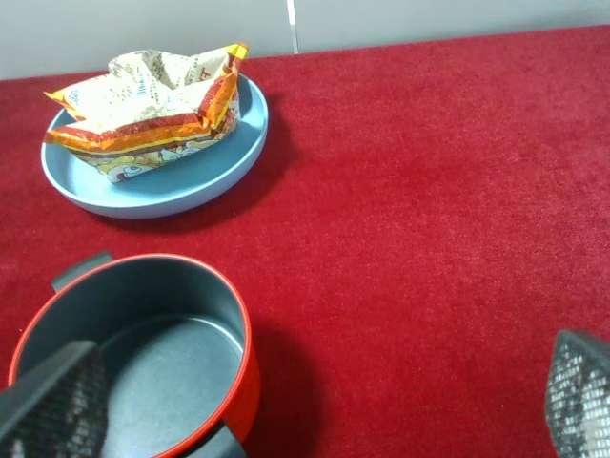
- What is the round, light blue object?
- A shallow plate
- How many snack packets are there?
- There is one snack packet.
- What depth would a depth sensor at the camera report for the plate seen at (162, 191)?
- About 21.0 inches.
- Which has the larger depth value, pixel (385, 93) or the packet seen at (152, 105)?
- Pixel (385, 93).
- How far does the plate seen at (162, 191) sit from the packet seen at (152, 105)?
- About 3.3 inches.
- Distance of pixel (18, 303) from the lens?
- About 18.3 inches.
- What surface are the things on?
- A dark red cloth-like surface
